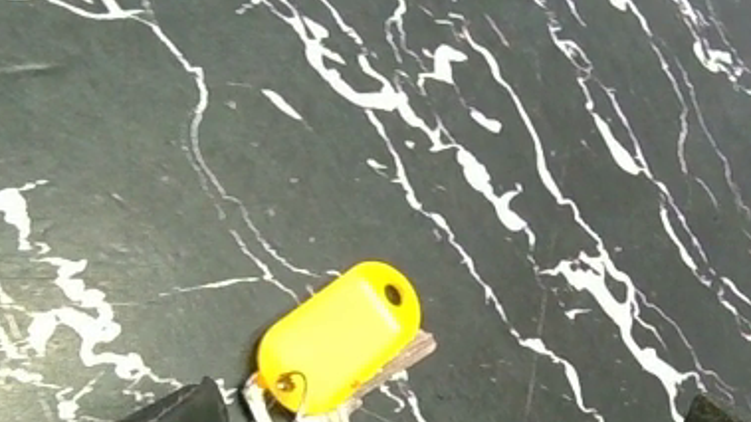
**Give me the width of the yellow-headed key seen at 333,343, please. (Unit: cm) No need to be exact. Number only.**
2

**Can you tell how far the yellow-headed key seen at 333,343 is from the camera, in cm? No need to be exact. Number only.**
17

